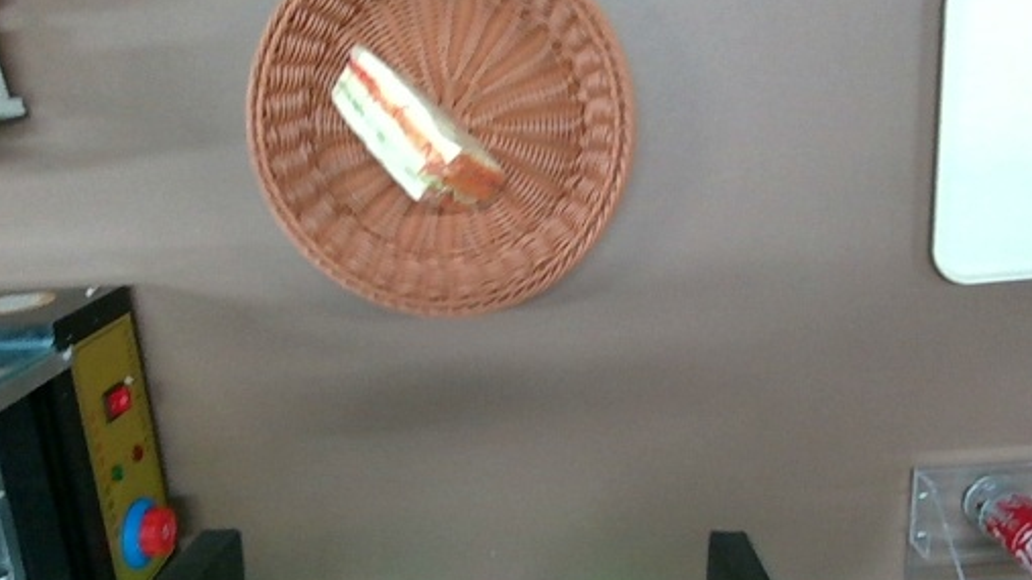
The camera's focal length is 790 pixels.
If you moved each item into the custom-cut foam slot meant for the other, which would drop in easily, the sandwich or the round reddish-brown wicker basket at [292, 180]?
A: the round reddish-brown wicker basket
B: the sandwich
B
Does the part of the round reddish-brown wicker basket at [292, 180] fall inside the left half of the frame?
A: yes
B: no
A
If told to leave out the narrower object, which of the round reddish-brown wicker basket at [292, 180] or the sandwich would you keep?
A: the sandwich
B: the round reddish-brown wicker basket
B
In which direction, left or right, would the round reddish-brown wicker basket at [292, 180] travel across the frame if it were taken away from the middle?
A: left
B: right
A
